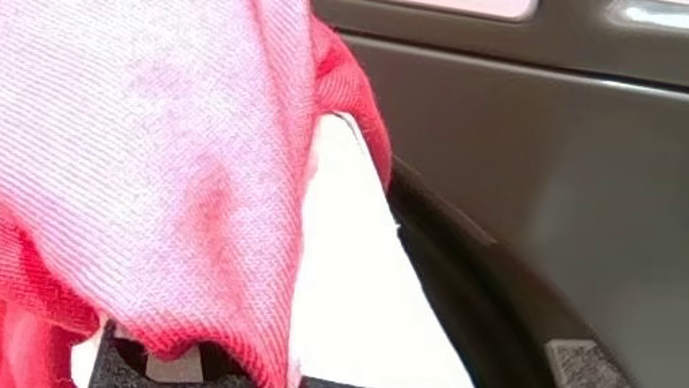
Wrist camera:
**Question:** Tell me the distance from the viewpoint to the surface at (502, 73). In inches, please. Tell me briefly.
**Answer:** I'd estimate 10.4 inches.

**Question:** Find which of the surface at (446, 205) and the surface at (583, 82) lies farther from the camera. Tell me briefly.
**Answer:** That would be the surface at (446, 205).

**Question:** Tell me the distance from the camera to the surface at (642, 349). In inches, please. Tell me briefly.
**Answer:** I'd say 12.3 inches.

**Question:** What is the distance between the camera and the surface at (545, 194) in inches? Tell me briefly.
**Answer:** Estimated at 11.3 inches.

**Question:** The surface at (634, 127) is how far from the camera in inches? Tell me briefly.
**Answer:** Depth: 10.4 inches.

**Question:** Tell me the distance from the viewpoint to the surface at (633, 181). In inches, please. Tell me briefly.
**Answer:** It's about 10.8 inches away.

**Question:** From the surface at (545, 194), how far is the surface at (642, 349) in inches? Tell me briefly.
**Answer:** The distance is about 2.6 inches.

